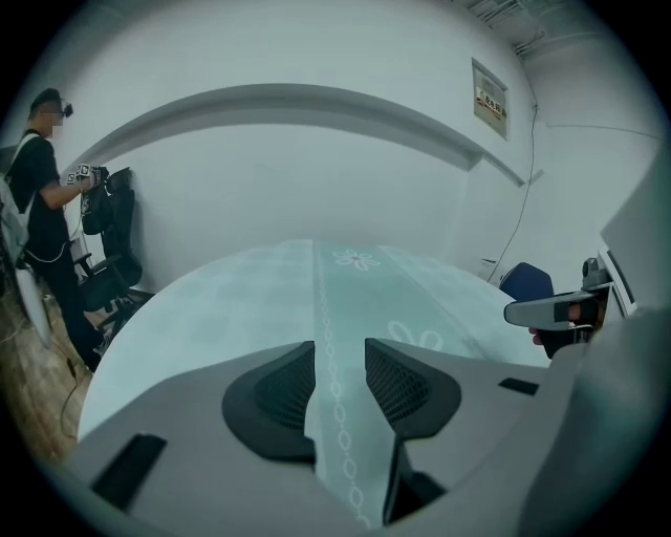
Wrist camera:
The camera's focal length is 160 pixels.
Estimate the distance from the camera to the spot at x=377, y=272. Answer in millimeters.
approximately 425 millimeters
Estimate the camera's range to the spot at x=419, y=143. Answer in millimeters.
approximately 764 millimeters
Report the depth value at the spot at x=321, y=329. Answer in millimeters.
approximately 222 millimeters
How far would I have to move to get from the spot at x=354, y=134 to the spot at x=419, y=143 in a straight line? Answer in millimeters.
approximately 415 millimeters
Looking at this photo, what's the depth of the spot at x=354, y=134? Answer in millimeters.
approximately 721 millimeters
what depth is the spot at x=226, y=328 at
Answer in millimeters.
approximately 192 millimeters
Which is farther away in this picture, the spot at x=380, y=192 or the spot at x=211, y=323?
the spot at x=380, y=192
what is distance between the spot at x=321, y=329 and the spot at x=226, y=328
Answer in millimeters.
approximately 139 millimeters
